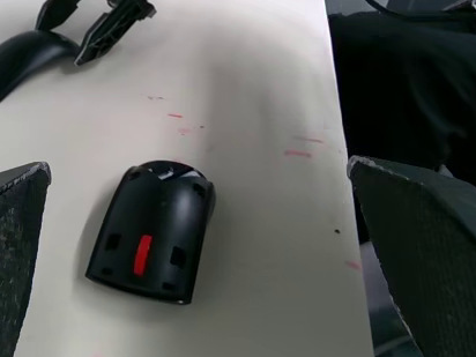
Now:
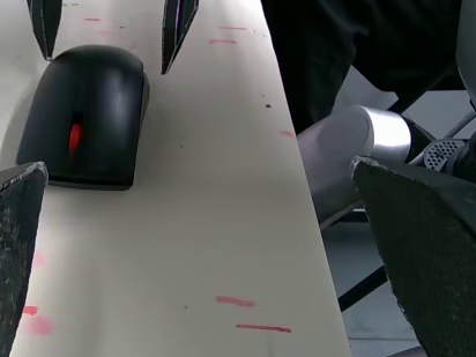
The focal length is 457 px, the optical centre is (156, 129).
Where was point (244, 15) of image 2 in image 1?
[322, 125]
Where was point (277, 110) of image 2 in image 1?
[346, 237]
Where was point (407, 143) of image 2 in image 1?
out of view
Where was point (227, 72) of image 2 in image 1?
[298, 188]
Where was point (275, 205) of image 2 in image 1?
[332, 345]
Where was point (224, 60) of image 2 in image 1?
[297, 175]
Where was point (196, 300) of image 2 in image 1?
out of view
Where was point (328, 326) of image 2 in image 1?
out of view
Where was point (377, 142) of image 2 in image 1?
hidden
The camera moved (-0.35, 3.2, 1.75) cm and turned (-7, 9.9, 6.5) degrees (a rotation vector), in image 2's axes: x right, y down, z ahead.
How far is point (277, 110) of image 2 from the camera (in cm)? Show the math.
In image 1: (346, 237)
Lens distortion: small
Without the rotation = (346, 237) rotated by (7, -9.9, -6.5) degrees = (263, 159)
Disparity in y = 159 - 110 = 49 px
Pixels from centre = 159 - 129 = 30 px
Depth = (focal length * move down - pixels from centre * move ahead) / disparity = (457 * 3.2 - 30 * 1.75) / 49 = (1462.4 - 52.5) / 49 = 1409.9 / 49 = 28.8 cm
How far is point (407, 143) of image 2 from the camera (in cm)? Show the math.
In image 1: out of view, so can't triangulate
Estimated depth ~ 45.4 cm
